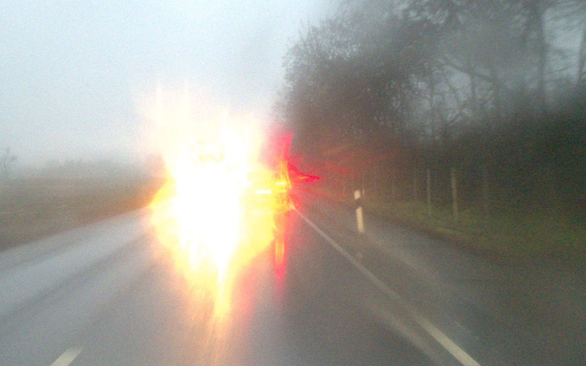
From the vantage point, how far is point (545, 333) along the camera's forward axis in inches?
303

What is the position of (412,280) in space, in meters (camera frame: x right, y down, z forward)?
(1.74, 1.36, 10.37)

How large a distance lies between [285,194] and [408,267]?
1092 cm

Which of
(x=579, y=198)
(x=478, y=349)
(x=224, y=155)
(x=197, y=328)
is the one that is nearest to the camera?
(x=478, y=349)

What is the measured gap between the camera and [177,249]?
1420 cm

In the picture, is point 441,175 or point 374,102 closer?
point 441,175

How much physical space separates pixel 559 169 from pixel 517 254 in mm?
4178

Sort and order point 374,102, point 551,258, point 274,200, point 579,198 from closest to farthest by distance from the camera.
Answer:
point 551,258
point 579,198
point 274,200
point 374,102

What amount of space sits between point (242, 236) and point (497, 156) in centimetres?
879

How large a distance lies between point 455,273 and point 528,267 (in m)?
2.07

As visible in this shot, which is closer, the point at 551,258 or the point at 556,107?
the point at 551,258

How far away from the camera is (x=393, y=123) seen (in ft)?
118

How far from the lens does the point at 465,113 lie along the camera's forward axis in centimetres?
2823

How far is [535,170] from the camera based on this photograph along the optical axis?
19.1 meters

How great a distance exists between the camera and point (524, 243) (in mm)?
15746

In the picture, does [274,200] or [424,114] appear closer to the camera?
[274,200]

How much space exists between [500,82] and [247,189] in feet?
36.8

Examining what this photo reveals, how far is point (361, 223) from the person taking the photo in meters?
17.7

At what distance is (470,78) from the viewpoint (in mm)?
27594

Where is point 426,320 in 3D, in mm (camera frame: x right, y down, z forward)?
(1407, 1380, 7511)

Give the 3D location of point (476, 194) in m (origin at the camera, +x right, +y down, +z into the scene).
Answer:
(6.29, 0.38, 24.42)

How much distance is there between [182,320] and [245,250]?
608 inches

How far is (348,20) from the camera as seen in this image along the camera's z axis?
26005mm
